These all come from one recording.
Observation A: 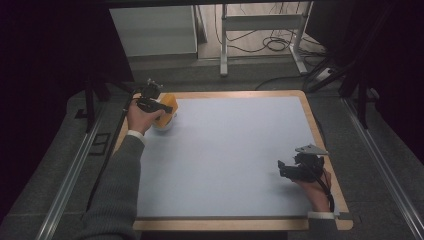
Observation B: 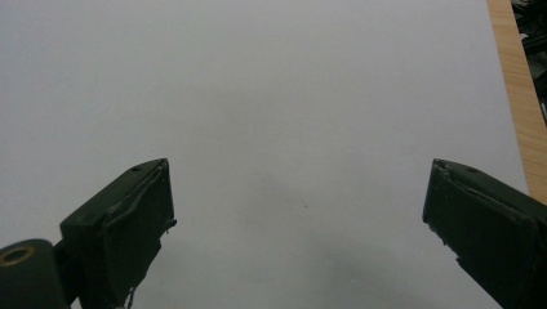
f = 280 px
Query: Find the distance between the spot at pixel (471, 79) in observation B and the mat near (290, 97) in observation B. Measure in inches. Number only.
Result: 5.2
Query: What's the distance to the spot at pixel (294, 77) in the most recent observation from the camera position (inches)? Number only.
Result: 7.5
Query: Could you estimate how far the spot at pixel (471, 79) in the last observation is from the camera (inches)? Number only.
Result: 7.8
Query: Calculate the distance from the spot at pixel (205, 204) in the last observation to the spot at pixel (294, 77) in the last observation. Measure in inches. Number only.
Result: 4.0
